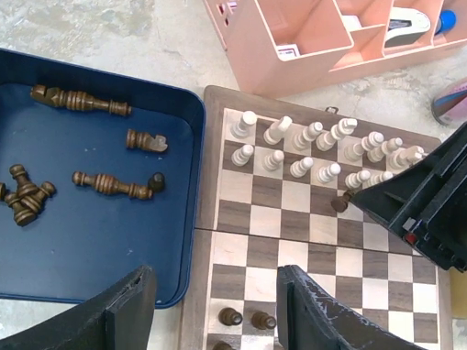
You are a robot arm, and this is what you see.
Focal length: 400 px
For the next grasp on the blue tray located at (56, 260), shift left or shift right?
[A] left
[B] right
A
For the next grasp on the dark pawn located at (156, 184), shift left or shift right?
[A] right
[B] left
B
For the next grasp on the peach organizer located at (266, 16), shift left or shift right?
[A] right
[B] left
A
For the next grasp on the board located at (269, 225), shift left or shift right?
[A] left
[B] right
B
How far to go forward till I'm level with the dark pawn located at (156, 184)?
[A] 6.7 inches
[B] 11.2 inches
A
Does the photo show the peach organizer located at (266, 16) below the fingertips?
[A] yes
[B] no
B
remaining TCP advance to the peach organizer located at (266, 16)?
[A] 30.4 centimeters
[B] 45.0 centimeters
A
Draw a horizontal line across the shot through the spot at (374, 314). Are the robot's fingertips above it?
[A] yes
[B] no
A
